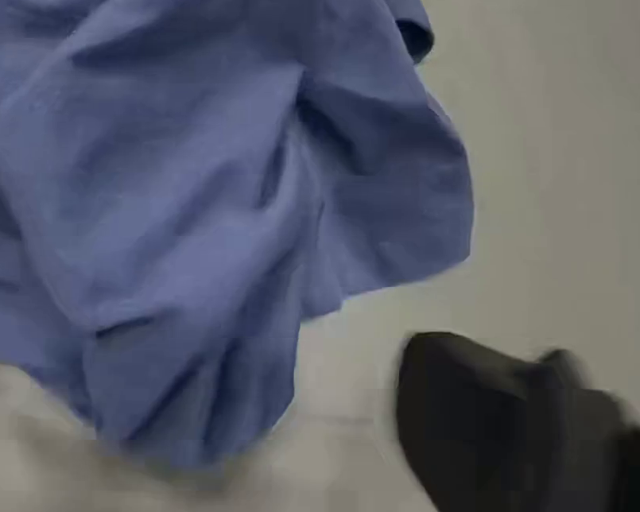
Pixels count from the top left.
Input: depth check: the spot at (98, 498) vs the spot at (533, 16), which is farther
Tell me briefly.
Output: The farther one is the spot at (533, 16).
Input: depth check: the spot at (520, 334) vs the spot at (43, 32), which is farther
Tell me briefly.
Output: The farther one is the spot at (520, 334).
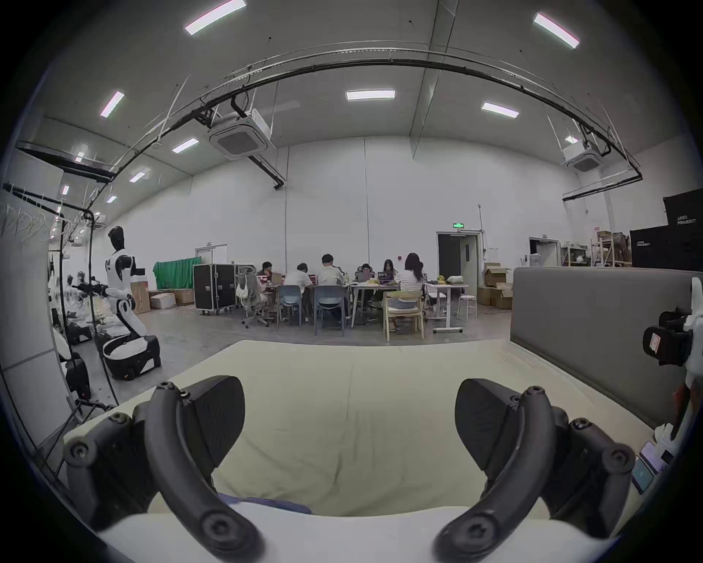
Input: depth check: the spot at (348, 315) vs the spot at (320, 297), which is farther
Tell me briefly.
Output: The farther one is the spot at (348, 315).
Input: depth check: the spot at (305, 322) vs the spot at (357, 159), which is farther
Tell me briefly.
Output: The farther one is the spot at (357, 159).
